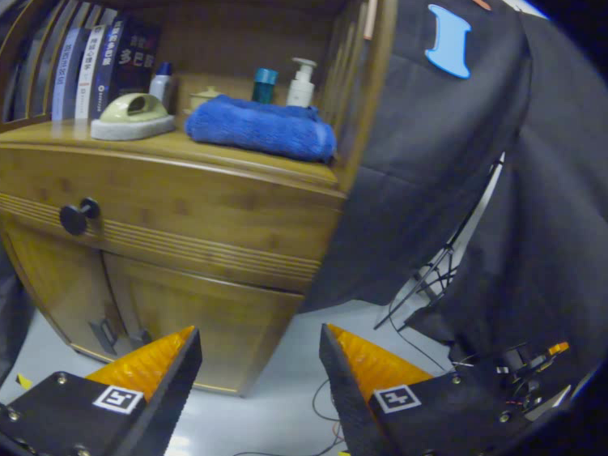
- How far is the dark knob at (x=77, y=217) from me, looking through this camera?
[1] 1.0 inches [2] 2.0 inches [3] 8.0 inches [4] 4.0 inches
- 3
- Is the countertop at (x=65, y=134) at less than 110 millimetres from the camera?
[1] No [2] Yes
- 1
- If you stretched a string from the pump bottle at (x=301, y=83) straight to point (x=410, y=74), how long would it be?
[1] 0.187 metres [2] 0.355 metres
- 2
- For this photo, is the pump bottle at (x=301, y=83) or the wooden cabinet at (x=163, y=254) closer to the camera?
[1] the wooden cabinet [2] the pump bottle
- 1
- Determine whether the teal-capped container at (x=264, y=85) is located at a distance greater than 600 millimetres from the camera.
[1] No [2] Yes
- 1
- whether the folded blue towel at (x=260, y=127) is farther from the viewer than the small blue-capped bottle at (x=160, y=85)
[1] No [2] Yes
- 1
